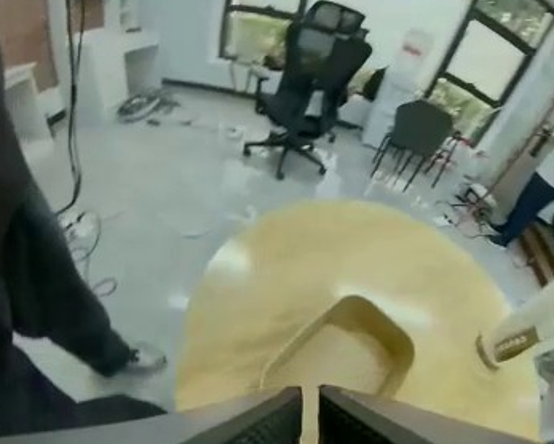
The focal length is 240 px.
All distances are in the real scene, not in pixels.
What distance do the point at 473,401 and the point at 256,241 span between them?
0.382m

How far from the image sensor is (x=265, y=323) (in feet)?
0.852

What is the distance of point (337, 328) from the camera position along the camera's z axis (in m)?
0.265

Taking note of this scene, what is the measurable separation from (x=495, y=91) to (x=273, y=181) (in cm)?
298.8

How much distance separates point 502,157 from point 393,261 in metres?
3.197

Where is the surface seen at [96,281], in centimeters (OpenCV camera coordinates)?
(-87.1, 25.1, 100.9)

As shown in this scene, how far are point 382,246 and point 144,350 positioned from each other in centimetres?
97.9

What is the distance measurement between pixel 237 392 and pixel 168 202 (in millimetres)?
1400

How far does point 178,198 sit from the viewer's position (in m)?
1.459

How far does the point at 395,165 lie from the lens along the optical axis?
7.792 ft

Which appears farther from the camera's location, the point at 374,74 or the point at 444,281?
the point at 374,74

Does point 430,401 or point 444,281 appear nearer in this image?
point 430,401

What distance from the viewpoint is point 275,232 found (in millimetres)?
364

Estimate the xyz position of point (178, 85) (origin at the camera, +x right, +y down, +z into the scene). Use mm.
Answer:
(-1264, -1754, 2901)

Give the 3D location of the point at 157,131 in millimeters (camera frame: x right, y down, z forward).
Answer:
(-1022, -790, 1989)

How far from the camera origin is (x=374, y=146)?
2.543 m

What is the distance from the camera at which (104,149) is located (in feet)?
5.715

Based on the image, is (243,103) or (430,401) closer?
(430,401)

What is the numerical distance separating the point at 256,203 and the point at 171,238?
55.0cm

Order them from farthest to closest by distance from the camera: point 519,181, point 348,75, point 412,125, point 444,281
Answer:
point 519,181 → point 412,125 → point 348,75 → point 444,281

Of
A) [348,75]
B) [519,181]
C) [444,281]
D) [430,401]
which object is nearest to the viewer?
[430,401]

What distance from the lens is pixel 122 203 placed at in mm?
1367

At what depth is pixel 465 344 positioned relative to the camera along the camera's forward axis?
0.265 metres
